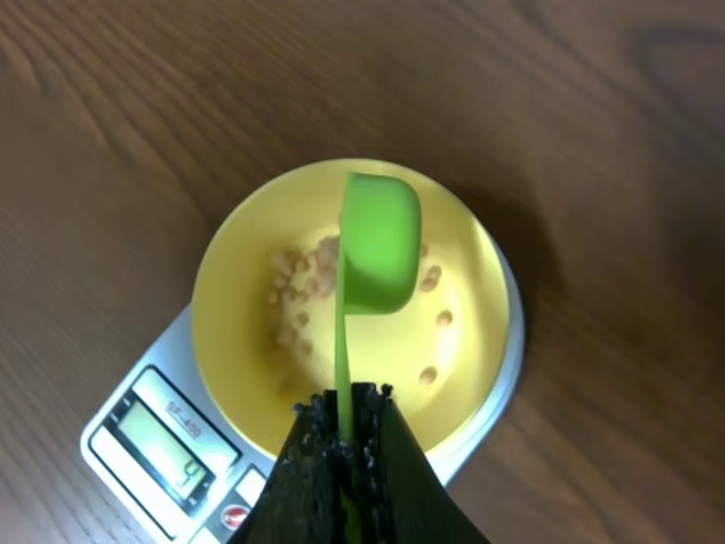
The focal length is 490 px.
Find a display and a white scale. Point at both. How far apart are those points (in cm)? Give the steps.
Display: pixel (148, 435), depth: about 24.6 cm
White scale: pixel (182, 469), depth: about 24.0 cm
Gap in the image plane: about 2.3 cm
Depth gap = 24.6 - 24.0 = 0.6 cm
Straight-line distance = sqrt(gap in the image plane^2 + depth gap^2) = sqrt(2.3^2 + 0.6^2) = 2.4 cm
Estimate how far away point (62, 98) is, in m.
0.327
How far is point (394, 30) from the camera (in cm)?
30.8
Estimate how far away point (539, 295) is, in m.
0.258
